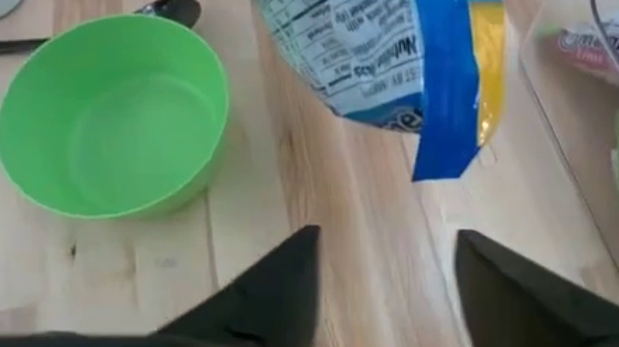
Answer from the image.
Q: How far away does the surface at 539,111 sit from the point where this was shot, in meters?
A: ~0.281 meters
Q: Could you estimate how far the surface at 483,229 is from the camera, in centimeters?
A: ~25.7 centimeters
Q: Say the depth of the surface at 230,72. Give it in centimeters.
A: ~30.2 centimeters
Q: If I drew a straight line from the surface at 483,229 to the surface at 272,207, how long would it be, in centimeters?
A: ~12.3 centimeters
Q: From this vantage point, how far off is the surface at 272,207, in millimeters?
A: ~269 millimeters
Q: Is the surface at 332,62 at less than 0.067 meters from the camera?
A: No
